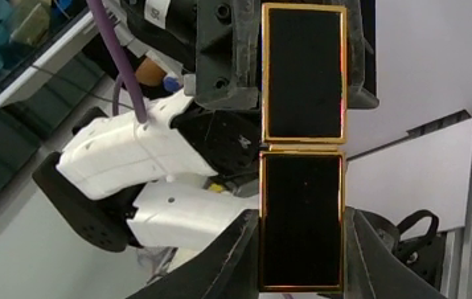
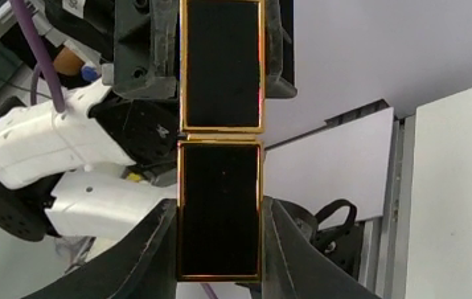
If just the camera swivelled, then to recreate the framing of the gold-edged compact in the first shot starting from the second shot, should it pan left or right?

left

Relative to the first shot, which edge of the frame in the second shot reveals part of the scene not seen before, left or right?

right

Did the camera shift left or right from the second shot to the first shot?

left

